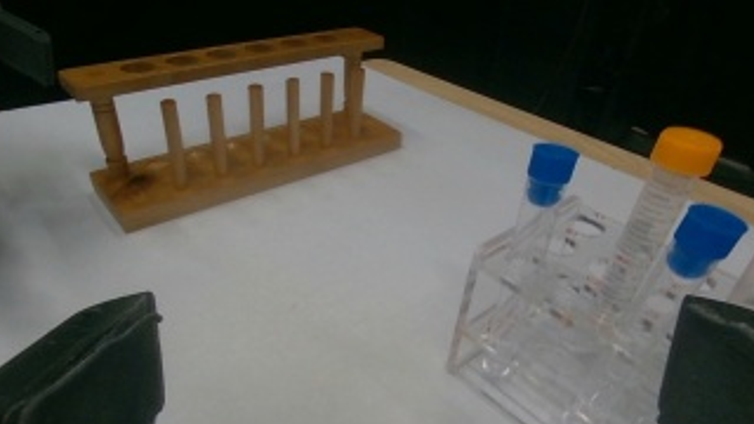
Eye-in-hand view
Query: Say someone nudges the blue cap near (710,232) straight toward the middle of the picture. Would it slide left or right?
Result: left
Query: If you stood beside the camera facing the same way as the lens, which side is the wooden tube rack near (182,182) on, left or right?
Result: left
